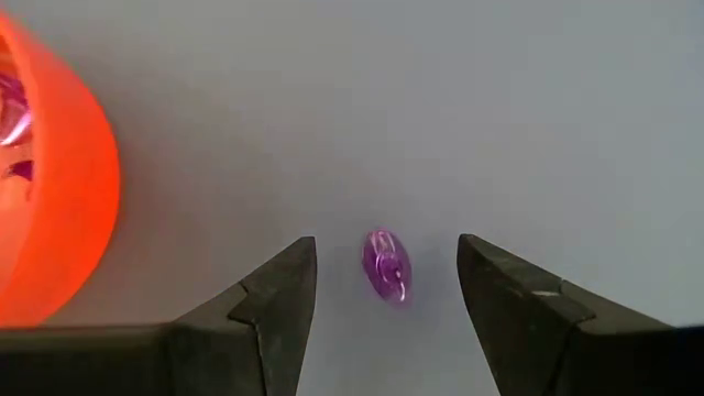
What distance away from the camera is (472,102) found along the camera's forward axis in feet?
0.403

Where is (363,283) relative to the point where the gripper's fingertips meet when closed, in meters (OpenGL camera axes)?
(-0.006, -0.010, -0.008)

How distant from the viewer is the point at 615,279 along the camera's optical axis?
0.121 m

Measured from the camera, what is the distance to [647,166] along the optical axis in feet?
0.405

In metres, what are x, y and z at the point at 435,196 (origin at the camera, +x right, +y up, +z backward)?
(0.028, 0.000, -0.120)

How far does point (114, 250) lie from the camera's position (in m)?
0.116

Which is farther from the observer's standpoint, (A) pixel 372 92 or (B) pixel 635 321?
(A) pixel 372 92

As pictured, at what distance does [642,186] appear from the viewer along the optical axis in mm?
123

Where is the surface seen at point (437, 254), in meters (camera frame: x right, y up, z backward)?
(0.029, -0.019, -0.119)

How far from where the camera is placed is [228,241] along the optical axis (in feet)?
0.384

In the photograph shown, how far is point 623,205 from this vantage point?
12.2cm

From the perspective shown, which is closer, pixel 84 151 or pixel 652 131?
pixel 84 151

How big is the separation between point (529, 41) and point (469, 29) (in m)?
0.022

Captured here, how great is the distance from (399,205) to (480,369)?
6.0 cm

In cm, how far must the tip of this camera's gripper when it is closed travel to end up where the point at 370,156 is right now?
3.4

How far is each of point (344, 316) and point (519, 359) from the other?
57 millimetres

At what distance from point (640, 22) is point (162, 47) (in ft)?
0.551

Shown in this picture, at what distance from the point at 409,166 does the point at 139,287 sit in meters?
0.097

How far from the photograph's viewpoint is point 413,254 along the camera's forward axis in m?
0.119

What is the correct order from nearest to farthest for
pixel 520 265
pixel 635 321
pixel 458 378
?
pixel 635 321 < pixel 520 265 < pixel 458 378

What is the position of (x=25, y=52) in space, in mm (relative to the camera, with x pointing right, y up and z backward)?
(-68, 30, -75)

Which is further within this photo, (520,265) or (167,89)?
(167,89)

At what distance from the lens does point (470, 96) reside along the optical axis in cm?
12.3

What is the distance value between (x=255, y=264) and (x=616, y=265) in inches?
4.79

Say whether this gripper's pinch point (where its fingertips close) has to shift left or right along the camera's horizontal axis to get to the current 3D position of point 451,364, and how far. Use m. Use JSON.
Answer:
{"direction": "right", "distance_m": 0.022}

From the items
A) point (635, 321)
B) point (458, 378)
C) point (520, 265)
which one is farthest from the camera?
point (458, 378)

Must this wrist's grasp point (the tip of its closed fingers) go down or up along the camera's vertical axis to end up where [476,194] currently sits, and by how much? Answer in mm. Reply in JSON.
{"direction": "up", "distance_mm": 19}
